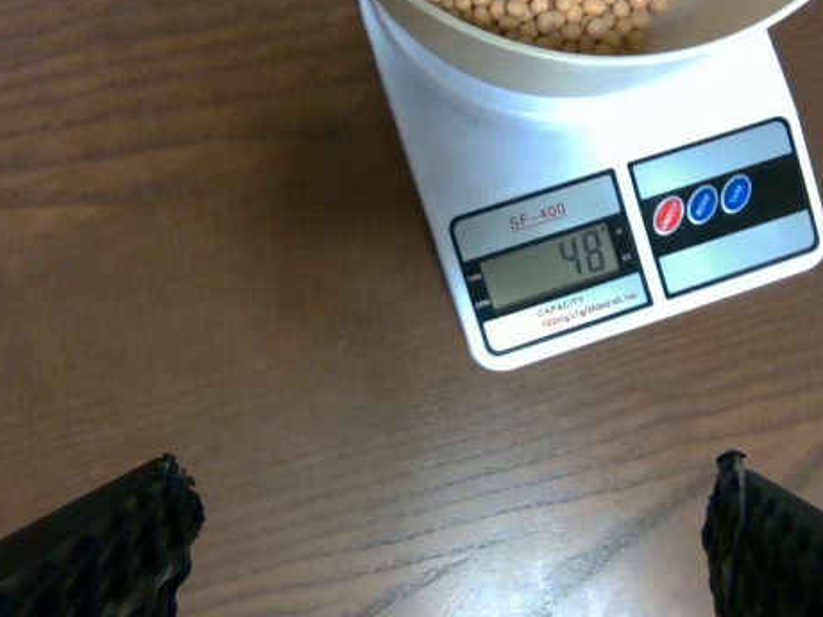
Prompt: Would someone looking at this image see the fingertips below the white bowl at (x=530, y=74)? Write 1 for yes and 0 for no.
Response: 1

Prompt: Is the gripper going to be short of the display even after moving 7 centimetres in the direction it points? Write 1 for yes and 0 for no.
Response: 1

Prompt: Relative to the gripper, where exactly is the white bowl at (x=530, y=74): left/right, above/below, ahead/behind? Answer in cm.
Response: Right 2.1 centimetres, up 5.7 centimetres, forward 9.8 centimetres

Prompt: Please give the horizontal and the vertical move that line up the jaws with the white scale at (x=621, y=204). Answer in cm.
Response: Right 6.4 centimetres, up 0.5 centimetres

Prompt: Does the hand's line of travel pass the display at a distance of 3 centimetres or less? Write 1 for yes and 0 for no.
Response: 0

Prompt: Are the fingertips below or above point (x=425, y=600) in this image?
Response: Above

